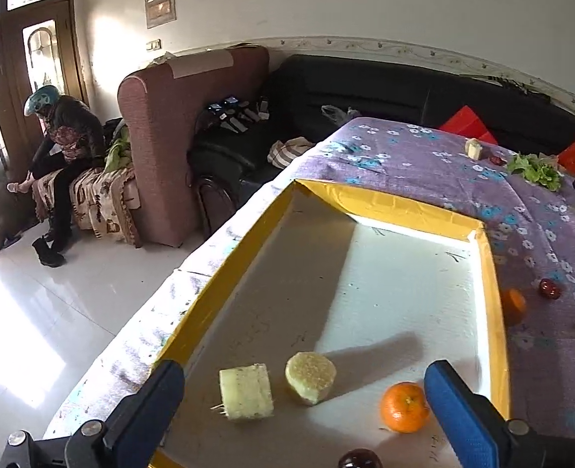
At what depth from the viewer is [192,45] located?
6.047 ft

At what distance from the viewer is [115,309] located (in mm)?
1238

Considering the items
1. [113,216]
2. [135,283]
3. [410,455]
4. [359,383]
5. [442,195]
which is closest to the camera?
[410,455]

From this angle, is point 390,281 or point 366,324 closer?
point 366,324

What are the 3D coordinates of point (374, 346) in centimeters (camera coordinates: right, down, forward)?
(6.8, 8.7, 22.0)

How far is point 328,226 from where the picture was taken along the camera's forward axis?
344 mm

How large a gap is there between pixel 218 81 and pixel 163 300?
136.8cm

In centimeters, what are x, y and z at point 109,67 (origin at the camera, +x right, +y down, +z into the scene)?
(-166.4, -161.6, 219.3)

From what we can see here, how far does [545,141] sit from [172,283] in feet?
5.682

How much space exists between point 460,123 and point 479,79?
58.7 cm

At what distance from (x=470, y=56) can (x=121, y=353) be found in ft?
6.112

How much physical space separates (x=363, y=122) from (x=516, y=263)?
0.494 m

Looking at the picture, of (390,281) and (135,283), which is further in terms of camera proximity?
(135,283)

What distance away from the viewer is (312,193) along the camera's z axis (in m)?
0.355

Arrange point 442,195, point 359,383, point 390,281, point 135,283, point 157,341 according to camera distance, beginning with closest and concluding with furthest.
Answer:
point 359,383
point 157,341
point 390,281
point 442,195
point 135,283

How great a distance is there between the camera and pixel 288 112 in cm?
155.1

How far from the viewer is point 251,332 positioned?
235mm

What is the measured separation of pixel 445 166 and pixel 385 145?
12.7 centimetres

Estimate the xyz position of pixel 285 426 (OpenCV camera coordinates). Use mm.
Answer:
(-3, 125, 172)

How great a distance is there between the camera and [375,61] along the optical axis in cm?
145.0

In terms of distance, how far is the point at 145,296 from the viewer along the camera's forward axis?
1294mm

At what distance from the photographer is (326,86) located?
1480 mm
